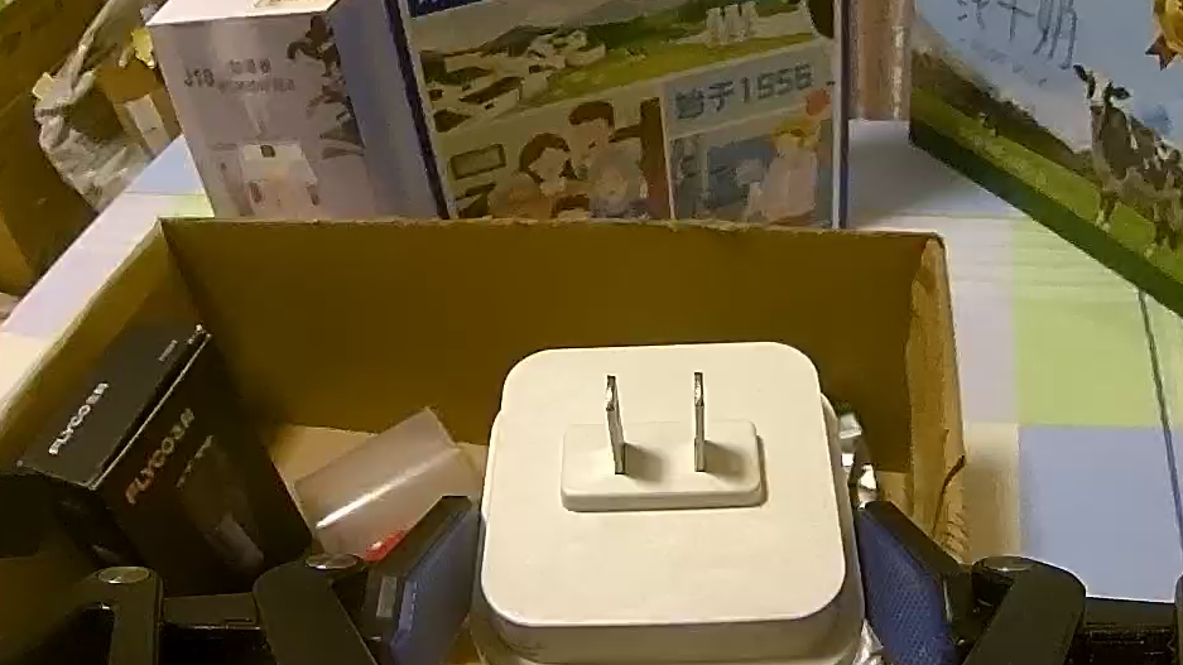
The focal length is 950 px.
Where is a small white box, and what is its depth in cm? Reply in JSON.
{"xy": [273, 44], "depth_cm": 44.9}
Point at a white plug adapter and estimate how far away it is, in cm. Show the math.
Position in the image: (665, 557)
Endpoints: (483, 536), (849, 525)
Size in the image = √((849 - 483)² + (536 - 525)²) = 366 px
Real size ≈ 5.0 cm
Depth = focal length · real size / size in the image = 950 · 5.0 / 366 = 13.0 cm
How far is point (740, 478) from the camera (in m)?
0.128
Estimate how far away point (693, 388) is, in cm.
14.2
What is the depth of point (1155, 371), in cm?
43.4
